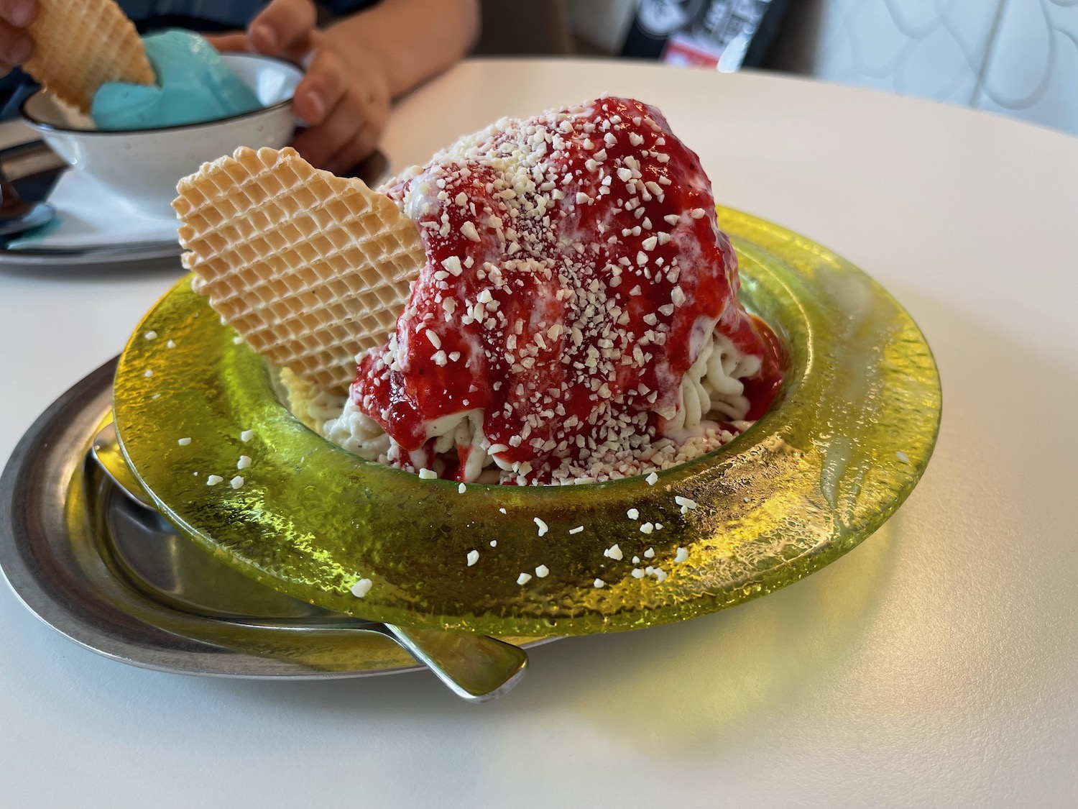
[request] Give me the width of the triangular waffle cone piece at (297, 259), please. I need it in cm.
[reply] 6.5
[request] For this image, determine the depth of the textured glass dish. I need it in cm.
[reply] 34.0
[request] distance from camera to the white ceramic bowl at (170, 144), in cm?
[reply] 55.1
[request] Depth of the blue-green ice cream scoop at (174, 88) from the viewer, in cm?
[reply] 58.0
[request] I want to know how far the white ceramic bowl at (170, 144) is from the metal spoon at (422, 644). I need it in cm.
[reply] 31.9
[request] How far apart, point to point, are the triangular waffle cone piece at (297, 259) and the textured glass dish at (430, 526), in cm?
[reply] 12.1
